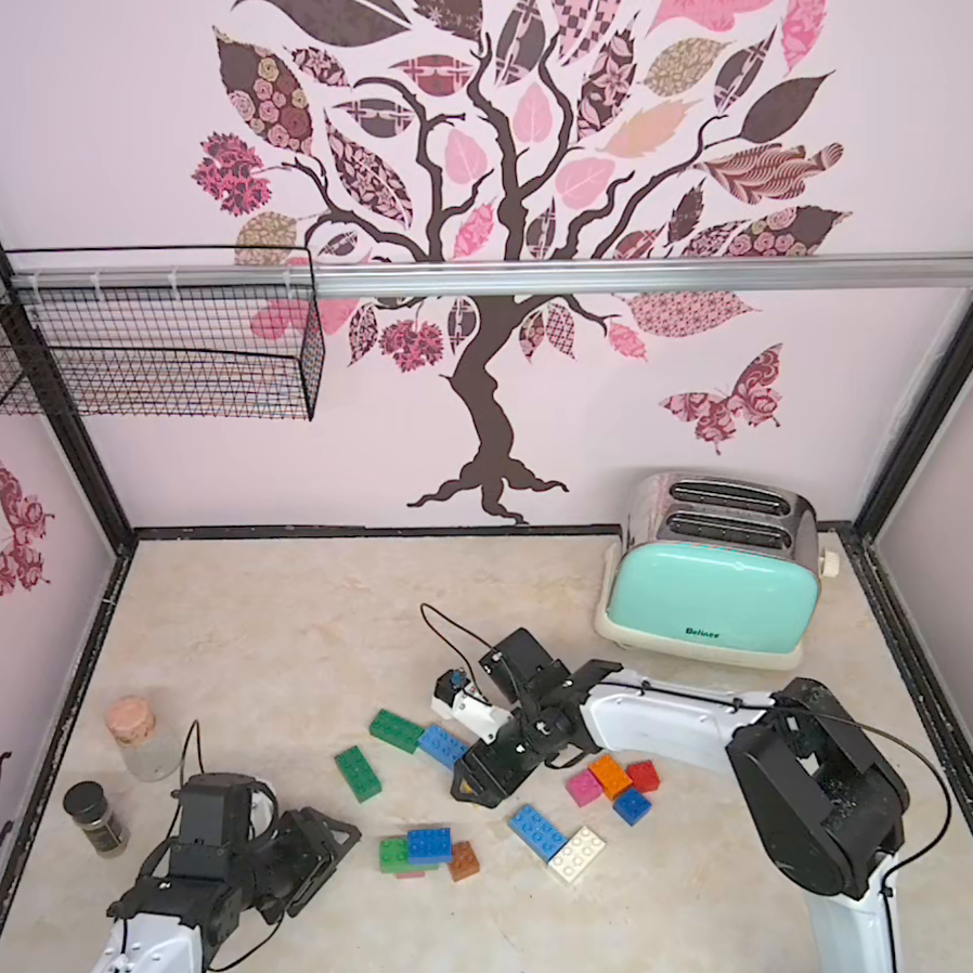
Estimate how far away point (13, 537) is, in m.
0.99
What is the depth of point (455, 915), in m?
0.86
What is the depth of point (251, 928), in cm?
85.7
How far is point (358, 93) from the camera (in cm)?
81.0
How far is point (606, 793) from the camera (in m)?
0.94
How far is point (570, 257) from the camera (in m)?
0.95
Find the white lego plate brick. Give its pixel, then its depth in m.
(575, 854), 0.886 m
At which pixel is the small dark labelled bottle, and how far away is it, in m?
(86, 801), 0.838 m
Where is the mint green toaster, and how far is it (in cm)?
(722, 570), 95.7 cm
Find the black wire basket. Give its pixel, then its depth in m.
(233, 358), 0.832 m
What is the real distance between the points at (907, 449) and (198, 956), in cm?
111.4
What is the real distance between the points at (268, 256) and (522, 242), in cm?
30.4
